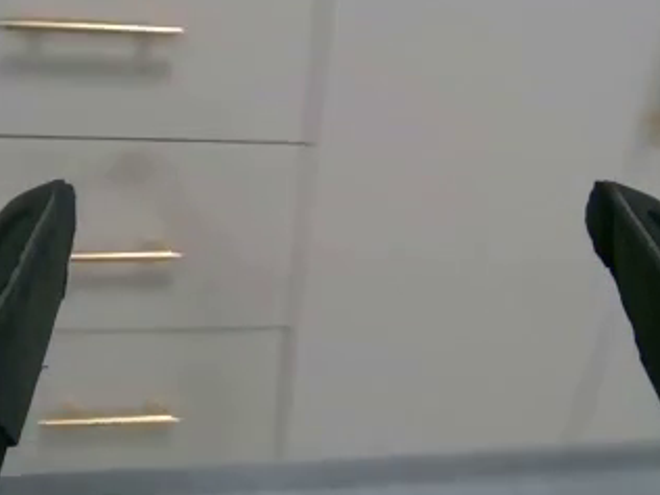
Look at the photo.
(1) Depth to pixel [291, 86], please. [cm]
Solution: approximately 66.7 cm
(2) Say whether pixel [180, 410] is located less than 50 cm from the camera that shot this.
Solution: no
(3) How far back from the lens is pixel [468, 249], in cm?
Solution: approximately 83.5 cm
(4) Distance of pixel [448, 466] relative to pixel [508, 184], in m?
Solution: approximately 0.469 m
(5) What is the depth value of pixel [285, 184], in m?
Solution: approximately 0.726 m
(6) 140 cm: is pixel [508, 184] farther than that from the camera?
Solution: no
